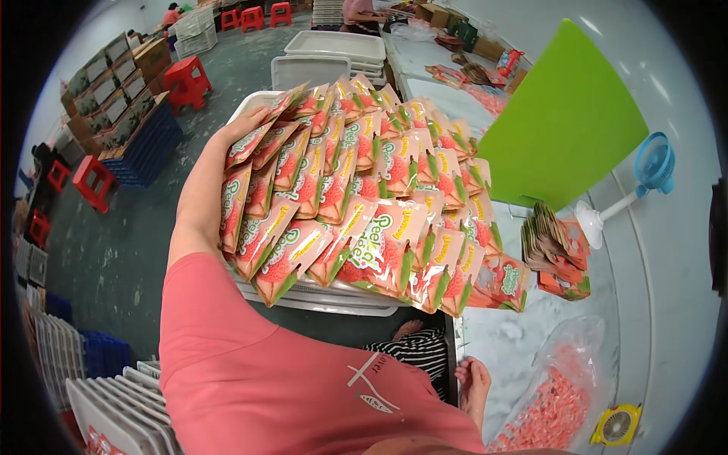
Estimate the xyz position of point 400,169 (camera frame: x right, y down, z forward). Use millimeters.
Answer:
(56, -126, 422)

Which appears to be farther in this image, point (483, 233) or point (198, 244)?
point (483, 233)

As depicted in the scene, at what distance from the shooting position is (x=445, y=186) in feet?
1.40

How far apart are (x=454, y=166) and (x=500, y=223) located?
40.1cm

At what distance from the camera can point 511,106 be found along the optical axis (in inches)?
14.76

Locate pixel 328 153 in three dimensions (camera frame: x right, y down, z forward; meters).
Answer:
(-0.078, -0.157, 0.412)

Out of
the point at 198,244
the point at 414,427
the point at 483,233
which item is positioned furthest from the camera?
the point at 483,233

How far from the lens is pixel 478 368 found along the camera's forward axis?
44.8 cm

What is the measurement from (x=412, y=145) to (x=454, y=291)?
0.29 m

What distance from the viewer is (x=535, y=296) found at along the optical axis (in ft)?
1.99

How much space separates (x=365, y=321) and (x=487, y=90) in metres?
1.45

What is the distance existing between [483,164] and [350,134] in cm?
33.1

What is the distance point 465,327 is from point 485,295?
0.11m

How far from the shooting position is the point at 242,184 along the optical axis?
352 mm

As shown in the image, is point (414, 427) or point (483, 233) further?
point (483, 233)

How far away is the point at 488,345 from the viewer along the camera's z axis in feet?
1.75

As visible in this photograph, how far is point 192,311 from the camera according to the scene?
0.515ft

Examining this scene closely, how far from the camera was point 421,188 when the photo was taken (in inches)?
17.18

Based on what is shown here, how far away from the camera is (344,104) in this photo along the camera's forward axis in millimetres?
472

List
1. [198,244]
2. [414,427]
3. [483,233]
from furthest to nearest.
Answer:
[483,233]
[198,244]
[414,427]

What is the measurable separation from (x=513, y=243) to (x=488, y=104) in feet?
2.67

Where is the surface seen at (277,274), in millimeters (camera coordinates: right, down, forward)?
(-149, 60, 348)
